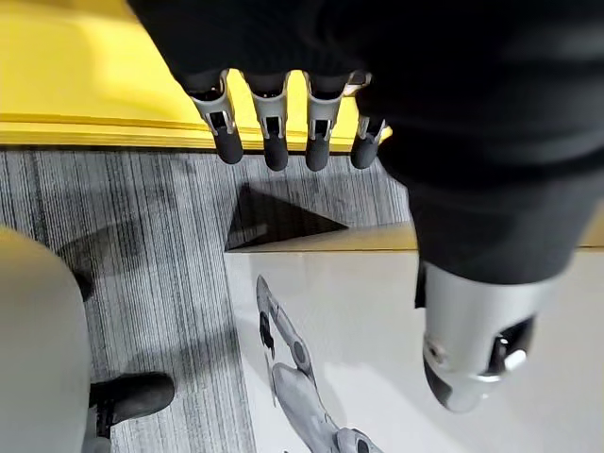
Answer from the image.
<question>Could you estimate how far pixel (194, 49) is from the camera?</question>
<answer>7.2 cm.</answer>
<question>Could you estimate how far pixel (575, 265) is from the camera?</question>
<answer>13.4 cm.</answer>
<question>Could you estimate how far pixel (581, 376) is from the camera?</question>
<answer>13.6 cm.</answer>
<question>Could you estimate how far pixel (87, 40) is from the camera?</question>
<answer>35.3 cm.</answer>
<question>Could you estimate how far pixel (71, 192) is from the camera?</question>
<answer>50.0 cm.</answer>
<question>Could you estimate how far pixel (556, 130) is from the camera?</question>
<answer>4.2 cm.</answer>
